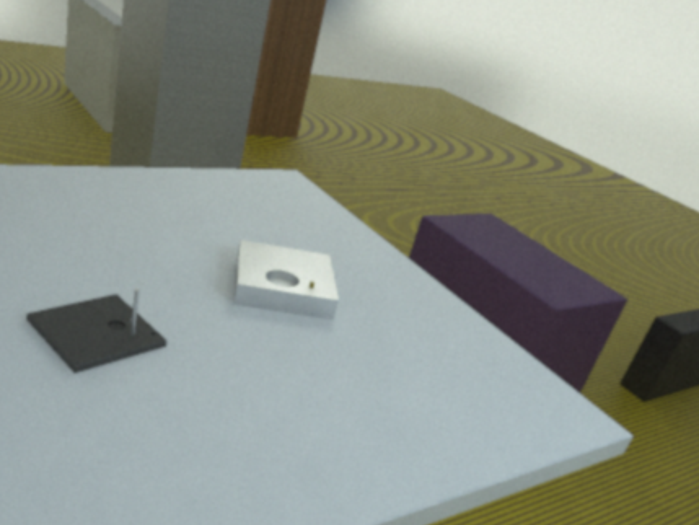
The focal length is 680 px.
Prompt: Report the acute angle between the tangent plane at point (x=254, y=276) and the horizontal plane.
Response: 0°

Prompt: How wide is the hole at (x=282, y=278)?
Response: 4.5 centimeters

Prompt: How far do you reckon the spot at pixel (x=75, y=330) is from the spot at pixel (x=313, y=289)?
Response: 29.4 centimeters

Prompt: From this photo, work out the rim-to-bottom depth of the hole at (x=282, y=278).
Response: 1.1 centimeters

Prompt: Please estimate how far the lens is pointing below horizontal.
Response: 25°

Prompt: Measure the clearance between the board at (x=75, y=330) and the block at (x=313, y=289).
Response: 12.5 centimeters

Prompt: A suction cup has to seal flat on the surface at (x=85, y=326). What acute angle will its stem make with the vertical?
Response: 0°

